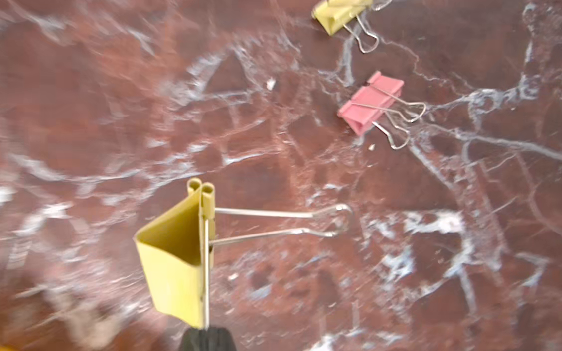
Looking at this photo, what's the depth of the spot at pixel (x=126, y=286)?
26.1 centimetres
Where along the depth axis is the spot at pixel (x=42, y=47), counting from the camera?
25.5 centimetres
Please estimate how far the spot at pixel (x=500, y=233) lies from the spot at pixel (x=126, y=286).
32.0 centimetres
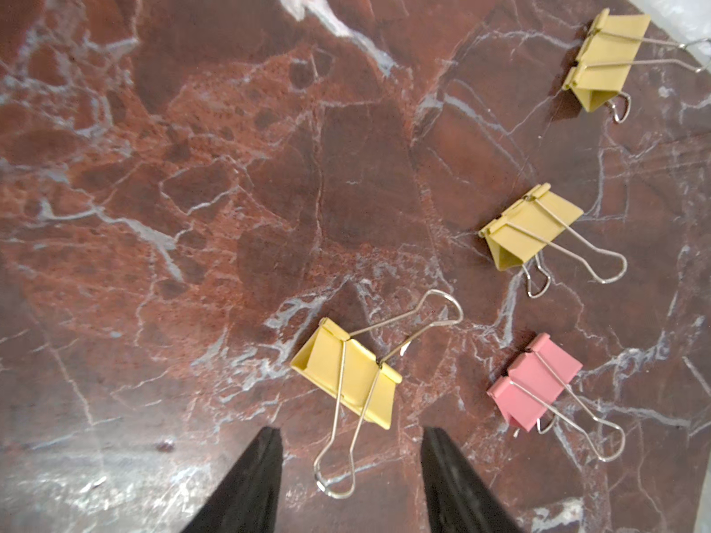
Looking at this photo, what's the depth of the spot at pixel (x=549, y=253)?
19.4 centimetres
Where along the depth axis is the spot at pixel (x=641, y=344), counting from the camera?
23.3 centimetres
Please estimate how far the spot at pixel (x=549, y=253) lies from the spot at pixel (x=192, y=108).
21.0 centimetres
